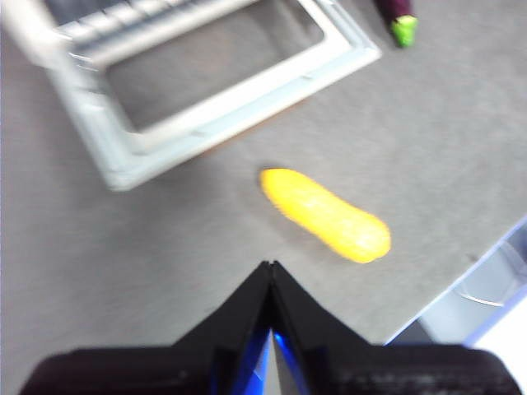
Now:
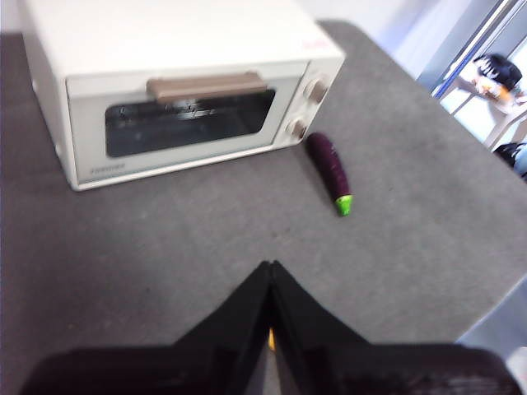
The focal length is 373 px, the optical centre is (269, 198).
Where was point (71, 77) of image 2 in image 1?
out of view
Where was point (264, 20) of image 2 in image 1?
out of view
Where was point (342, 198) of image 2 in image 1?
[402, 20]
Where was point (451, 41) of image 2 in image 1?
out of view
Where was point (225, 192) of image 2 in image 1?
[238, 39]
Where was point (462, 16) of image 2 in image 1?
out of view
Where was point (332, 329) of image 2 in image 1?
on the gripper
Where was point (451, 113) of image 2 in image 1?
out of view
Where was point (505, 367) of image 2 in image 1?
on the gripper
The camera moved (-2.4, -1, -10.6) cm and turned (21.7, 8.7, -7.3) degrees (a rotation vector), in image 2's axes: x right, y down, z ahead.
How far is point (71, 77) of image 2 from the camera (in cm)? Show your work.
In image 1: out of view, so can't triangulate
Depth by eye ~ 33.7 cm
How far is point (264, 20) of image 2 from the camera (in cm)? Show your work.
In image 1: out of view, so can't triangulate
Depth by eye ~ 48.7 cm
